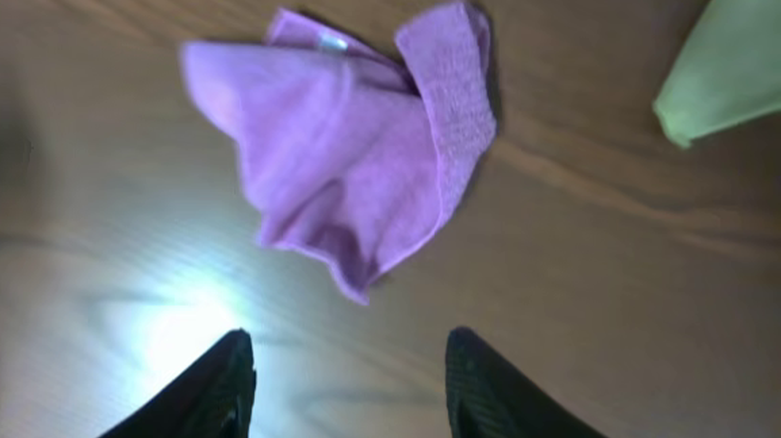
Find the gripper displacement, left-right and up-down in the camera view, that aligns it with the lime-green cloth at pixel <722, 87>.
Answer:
26.2 cm to the right and 1.8 cm up
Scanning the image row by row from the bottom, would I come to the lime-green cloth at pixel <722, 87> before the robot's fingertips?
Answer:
No
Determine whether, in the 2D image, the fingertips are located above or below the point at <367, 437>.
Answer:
Above
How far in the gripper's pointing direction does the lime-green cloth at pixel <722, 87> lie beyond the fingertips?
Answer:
Approx. 23.9 cm
